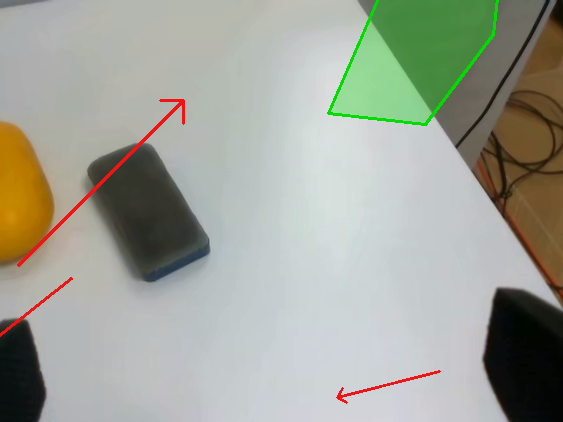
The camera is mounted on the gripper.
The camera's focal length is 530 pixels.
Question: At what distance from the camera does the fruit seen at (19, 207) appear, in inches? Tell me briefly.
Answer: It's 14.0 inches away.

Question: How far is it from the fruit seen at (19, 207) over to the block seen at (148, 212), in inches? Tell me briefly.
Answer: I get 3.2 inches.

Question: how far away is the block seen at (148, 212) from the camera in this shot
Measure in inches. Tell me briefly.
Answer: I'd estimate 14.6 inches.

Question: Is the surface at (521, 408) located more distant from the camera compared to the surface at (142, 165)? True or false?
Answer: False

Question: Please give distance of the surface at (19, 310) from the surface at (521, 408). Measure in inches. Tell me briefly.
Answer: I'd say 12.9 inches.

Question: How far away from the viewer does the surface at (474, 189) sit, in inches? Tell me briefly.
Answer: The camera is 16.3 inches from the surface at (474, 189).

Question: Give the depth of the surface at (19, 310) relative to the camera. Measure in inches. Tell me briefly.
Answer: Around 13.8 inches.

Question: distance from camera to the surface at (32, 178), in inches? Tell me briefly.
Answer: The depth is 14.8 inches.

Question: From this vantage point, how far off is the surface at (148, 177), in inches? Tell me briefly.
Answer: 15.2 inches or so.

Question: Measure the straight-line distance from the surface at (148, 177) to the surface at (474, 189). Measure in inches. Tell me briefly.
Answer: That's roughly 9.7 inches.

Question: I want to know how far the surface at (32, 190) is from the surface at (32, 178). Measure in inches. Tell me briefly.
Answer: Straight line: 0.5 inches.

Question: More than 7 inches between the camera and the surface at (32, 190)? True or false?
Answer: True

